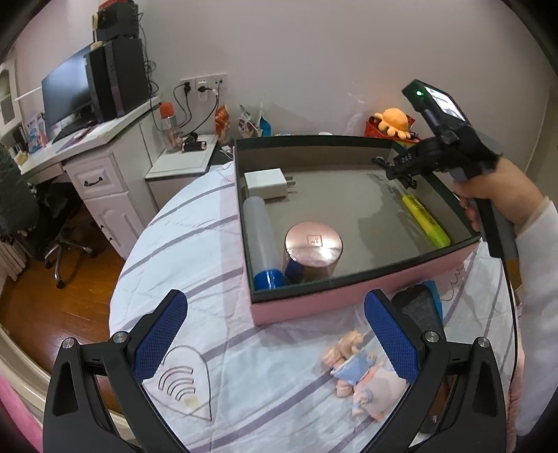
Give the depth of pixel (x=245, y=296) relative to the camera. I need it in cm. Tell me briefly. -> Estimated at 18.8 cm.
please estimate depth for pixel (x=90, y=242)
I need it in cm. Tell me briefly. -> Roughly 108.7 cm from the viewpoint.
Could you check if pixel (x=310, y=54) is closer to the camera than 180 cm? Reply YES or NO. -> YES
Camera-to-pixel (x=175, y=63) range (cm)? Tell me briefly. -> Roughly 76.3 cm from the viewpoint.
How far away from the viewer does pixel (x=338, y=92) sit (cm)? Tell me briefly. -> About 92.8 cm.
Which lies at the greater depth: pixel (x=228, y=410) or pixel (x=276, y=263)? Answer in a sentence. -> I'd go with pixel (x=276, y=263).
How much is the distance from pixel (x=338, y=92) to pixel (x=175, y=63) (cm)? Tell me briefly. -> Around 86.6 cm, point to point.
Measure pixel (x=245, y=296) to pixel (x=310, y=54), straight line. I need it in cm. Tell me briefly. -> Approximately 110.8 cm.
